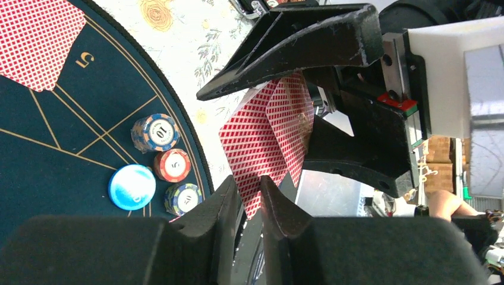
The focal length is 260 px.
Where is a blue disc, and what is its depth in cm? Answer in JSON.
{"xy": [132, 184], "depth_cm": 27.4}
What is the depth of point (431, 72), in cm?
11.3
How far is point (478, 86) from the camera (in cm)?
7.8
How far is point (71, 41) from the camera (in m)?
0.244
